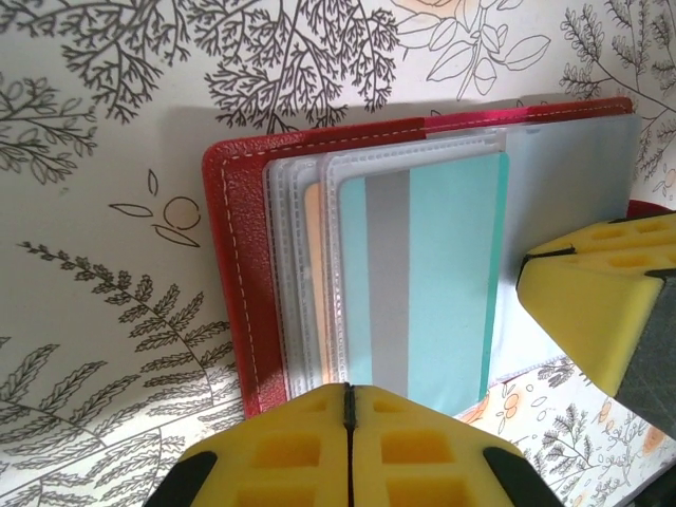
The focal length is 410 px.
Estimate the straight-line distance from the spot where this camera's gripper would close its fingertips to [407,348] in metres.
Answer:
0.027

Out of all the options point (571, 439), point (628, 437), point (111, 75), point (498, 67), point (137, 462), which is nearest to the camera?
point (111, 75)

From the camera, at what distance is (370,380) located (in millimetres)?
111

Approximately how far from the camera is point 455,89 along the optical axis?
0.114 m

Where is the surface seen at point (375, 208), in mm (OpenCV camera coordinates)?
(8, -10, 95)

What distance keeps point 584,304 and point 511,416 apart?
0.301 feet

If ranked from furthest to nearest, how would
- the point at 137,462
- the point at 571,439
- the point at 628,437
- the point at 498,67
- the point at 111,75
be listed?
the point at 628,437, the point at 571,439, the point at 498,67, the point at 137,462, the point at 111,75

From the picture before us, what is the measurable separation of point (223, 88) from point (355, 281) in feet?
0.168

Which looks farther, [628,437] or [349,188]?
[628,437]

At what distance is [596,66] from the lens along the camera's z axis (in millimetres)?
142

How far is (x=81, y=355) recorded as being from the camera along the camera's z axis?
0.280 feet

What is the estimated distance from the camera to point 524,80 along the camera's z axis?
12.7cm

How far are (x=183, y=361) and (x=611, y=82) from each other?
0.171 meters

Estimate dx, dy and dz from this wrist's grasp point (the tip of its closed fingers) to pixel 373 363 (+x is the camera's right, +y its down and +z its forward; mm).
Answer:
(7, -5, 16)

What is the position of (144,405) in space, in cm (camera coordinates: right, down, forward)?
(-4.6, 3.5, 9.5)

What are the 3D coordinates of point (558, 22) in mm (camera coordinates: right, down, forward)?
(68, -72, 127)

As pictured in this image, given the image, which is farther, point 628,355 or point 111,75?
point 628,355

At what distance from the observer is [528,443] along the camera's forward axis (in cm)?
20.0

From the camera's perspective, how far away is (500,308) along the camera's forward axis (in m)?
0.137

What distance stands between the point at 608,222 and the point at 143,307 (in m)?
0.154

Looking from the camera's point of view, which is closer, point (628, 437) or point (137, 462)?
point (137, 462)

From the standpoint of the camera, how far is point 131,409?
9.4 centimetres

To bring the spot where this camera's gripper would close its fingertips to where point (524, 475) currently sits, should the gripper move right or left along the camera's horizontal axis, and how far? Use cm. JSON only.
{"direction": "right", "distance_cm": 2.3}

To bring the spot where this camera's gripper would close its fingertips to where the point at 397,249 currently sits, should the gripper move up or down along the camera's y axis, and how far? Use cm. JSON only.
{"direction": "up", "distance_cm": 3.5}

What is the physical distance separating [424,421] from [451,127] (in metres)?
0.078

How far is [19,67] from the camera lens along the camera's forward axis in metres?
0.068

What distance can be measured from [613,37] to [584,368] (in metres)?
0.114
